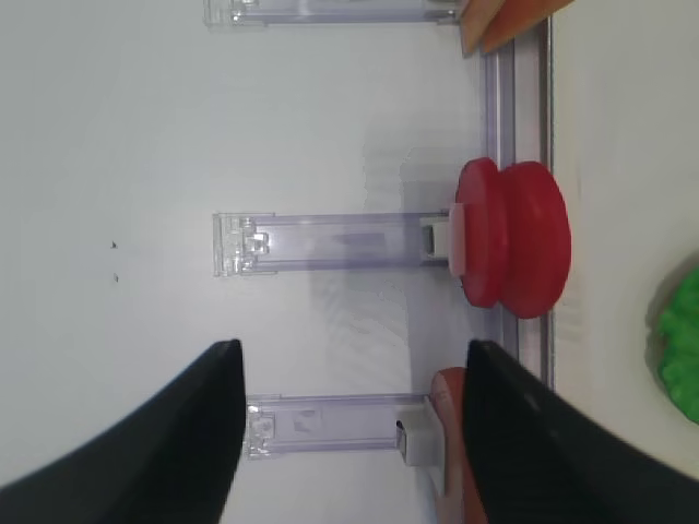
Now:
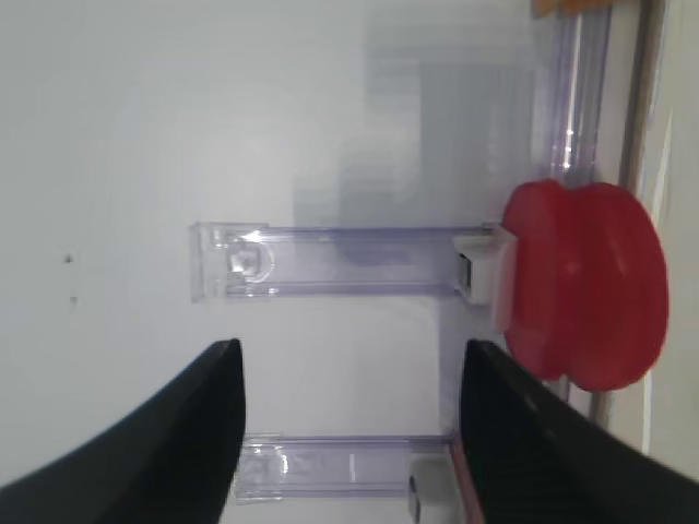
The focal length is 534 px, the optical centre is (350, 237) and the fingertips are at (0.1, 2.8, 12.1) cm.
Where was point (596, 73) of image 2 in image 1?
[513, 95]
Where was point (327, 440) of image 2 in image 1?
[323, 398]
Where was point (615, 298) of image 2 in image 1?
[534, 236]
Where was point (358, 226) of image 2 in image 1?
[346, 213]
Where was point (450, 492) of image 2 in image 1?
[432, 425]
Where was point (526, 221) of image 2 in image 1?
[469, 188]
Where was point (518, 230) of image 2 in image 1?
[464, 199]
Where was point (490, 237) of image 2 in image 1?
[446, 216]
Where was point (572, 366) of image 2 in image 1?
[509, 297]
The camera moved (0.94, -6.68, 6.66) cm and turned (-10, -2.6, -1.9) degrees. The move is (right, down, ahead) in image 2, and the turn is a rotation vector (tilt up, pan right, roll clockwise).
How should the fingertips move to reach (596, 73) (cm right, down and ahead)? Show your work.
Match in image 1: (513, 95)
Lens distortion: small
Corrected for the turn = (513, 95) rotated by (10, 2.6, 1.9) degrees = (558, -7)
Parallax in y = -7 - 73 = -80 px
Pixels from centre = -7 - 237 = -244 px
Depth = (focal length * move down - pixels from centre * move ahead) / parallax = (534 * (-6.68) - (-244) * 6.66) / (-80) = (-3567.12 - (-1625.04)) / (-80) = -1942.08 / (-80) = 24.3 cm
Right of the camera: about 11.0 cm
Down from the camera: about -7.4 cm
Offset = (right, down, depth) - fingertips = (11.0, -7.4, 24.3) - (0.1, 2.8, 12.1) = (10.9, -10.2, 12.2) cm
Between the fingers? no
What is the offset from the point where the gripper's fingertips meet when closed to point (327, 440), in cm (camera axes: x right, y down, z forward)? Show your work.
Match in image 1: (323, 398)
Lens distortion: small
Corrected for the turn = (323, 398) rotated by (10, 2.6, 1.9) degrees = (344, 300)
Parallax in y = 300 - 440 = -140 px
Pixels from centre = 300 - 237 = 63 px
Depth = (focal length * move down - pixels from centre * move ahead) / parallax = (534 * (-6.68) - 63 * 6.66) / (-140) = (-3567.12 - 419.58) / (-140) = -3986.7 / (-140) = 28.5 cm
Right of the camera = (x - centre x) * depth / focal length = (327 - 350) * 28.5 / 534 = -1.2 cm
Down from the camera = (y - centre y) * depth / focal length = (440 - 237) * 28.5 / 534 = 10.8 cm
Offset = (right, down, depth) - fingertips = (-1.2, 10.8, 28.5) - (0.1, 2.8, 12.1) = (-1.3, 8.0, 16.4) cm
Between the fingers? no
